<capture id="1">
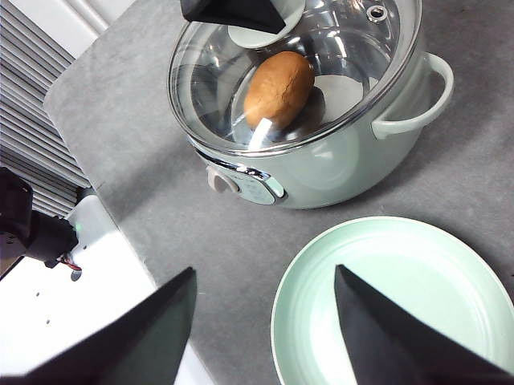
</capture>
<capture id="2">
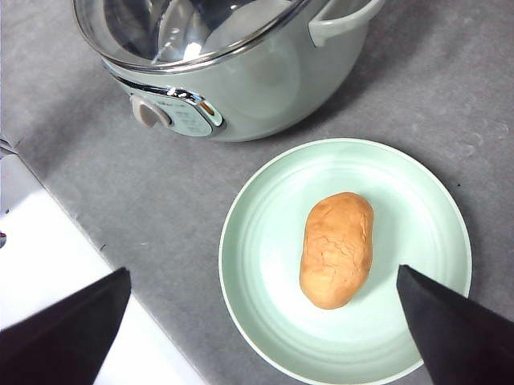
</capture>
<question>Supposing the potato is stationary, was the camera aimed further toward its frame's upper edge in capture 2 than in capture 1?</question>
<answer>yes</answer>
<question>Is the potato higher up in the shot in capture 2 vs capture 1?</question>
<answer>no</answer>
